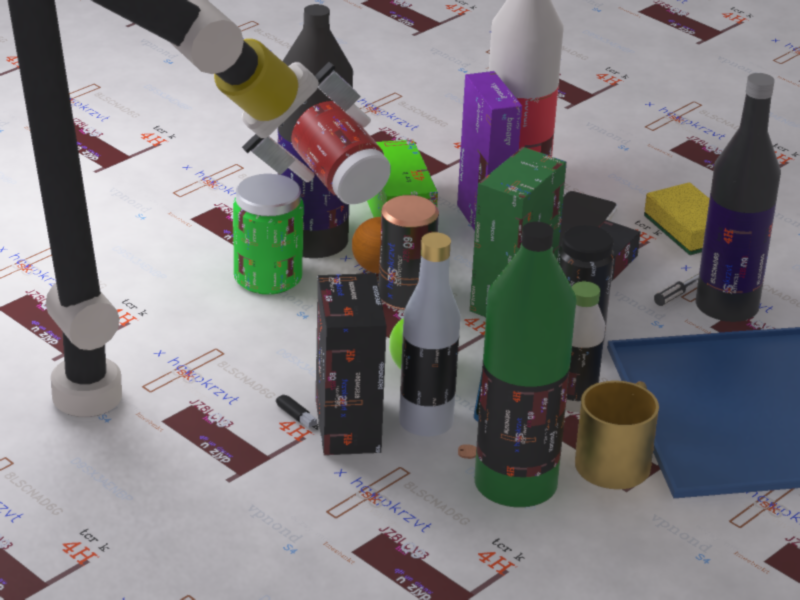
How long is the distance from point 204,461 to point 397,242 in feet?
1.208

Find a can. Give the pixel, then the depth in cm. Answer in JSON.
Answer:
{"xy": [403, 246], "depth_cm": 241.6}

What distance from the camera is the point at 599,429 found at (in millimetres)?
2172

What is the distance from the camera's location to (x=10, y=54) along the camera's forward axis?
2.963m

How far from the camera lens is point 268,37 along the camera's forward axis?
3.037 m

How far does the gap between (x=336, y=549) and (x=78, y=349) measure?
36.5 centimetres

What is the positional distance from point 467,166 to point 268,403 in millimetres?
468

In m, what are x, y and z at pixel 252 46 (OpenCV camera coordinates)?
(-0.150, -0.258, 2.145)

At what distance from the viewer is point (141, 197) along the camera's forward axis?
8.716 feet

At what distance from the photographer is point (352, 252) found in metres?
2.569

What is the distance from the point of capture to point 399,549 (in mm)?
2114

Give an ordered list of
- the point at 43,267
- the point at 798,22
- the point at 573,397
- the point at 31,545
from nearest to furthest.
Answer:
1. the point at 31,545
2. the point at 573,397
3. the point at 43,267
4. the point at 798,22

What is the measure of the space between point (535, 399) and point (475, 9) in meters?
1.167

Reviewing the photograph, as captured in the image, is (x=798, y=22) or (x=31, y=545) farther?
(x=798, y=22)

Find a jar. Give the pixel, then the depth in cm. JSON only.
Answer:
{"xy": [268, 234], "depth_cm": 243.1}

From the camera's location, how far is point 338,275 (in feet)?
7.299

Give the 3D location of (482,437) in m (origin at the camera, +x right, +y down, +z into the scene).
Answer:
(0.084, 0.141, 2.157)

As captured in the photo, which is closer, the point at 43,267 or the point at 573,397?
the point at 573,397

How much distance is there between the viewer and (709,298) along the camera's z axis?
2470 millimetres
